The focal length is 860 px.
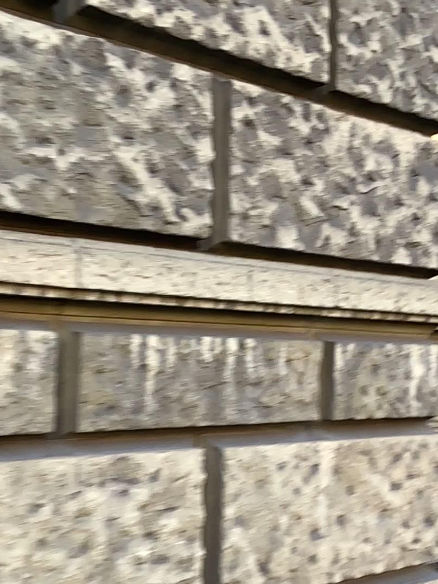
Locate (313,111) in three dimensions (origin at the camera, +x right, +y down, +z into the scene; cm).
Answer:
(29, -55, 265)

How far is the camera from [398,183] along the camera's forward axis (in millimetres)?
2872

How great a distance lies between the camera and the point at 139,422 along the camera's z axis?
86.8 inches

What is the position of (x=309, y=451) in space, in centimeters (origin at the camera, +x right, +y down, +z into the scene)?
(27, 48, 257)

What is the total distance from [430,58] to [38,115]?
1528mm

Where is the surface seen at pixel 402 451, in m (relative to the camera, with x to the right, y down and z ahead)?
(0.61, 0.53, 2.81)

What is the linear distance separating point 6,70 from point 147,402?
865 millimetres

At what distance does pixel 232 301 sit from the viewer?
2.44m

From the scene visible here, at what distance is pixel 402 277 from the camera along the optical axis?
2859 mm

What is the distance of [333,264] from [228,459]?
70cm

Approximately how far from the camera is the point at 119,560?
2133 millimetres

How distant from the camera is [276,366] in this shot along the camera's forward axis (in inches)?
99.5

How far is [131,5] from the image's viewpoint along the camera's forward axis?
225 centimetres

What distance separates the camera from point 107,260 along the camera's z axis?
2.13 metres

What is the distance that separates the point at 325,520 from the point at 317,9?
1.56 metres

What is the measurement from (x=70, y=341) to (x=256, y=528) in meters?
0.80

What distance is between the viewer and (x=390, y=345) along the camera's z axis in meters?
2.87
